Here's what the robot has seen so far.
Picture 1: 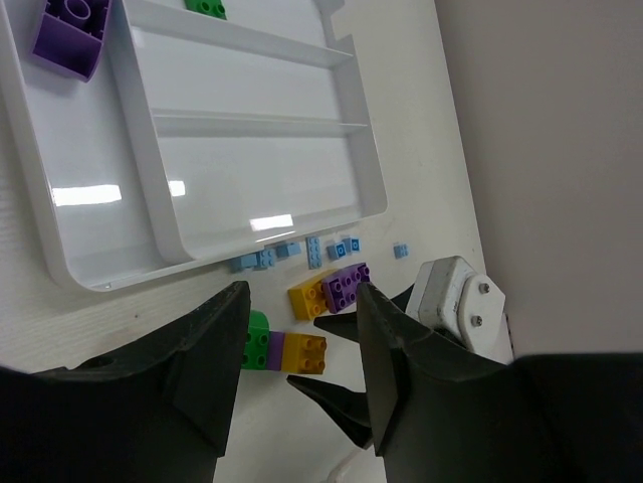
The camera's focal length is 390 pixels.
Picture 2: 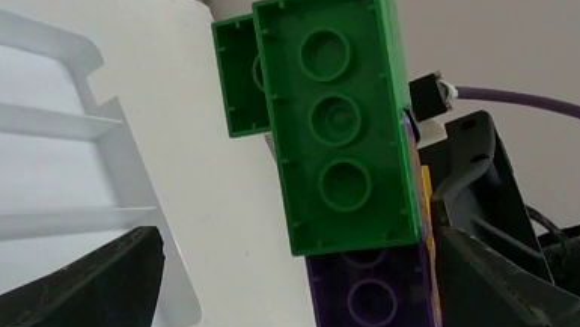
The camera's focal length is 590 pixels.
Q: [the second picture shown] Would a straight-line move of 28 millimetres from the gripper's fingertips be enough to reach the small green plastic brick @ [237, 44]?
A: No.
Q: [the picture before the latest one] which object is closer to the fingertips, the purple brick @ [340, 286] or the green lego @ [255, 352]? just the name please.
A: The green lego.
